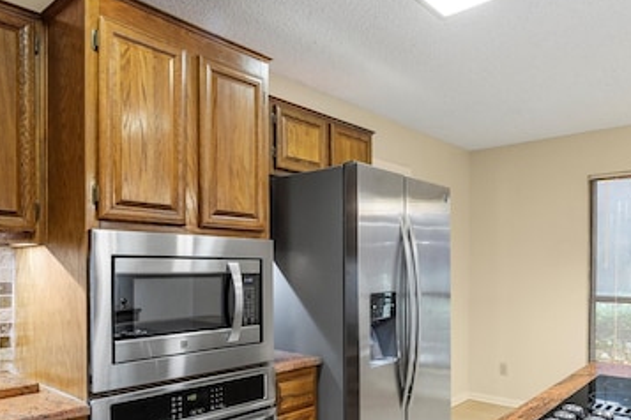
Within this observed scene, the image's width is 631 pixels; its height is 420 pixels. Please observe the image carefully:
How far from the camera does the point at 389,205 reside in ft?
8.39

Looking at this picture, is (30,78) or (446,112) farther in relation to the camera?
(446,112)

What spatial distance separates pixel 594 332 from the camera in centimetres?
454

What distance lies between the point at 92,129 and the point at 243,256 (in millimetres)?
746

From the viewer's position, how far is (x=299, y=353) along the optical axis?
2.44m

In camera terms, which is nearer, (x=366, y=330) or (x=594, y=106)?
(x=366, y=330)

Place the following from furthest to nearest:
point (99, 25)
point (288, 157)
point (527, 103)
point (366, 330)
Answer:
point (527, 103), point (288, 157), point (366, 330), point (99, 25)

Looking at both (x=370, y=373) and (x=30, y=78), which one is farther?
(x=370, y=373)

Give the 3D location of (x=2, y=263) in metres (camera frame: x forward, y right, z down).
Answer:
(1.94, -1.26, 0.22)

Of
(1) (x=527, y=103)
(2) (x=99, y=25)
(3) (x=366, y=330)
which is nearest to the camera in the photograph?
(2) (x=99, y=25)

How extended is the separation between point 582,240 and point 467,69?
2317 millimetres

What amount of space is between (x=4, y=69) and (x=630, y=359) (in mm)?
4832

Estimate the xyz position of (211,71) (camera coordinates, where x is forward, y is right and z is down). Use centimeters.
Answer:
(209, -43, -55)

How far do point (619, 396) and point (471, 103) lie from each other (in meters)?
2.49

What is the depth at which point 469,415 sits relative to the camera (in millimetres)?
4507

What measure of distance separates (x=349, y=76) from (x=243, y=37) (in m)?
0.81

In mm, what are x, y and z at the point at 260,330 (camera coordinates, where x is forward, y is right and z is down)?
(2082, -235, 511)

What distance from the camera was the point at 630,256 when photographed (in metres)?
4.49

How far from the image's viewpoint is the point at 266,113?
233cm

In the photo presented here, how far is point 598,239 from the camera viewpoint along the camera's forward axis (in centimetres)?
464

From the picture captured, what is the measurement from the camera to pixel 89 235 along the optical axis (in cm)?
160

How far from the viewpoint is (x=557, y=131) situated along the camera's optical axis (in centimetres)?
470

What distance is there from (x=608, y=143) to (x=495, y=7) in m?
2.72
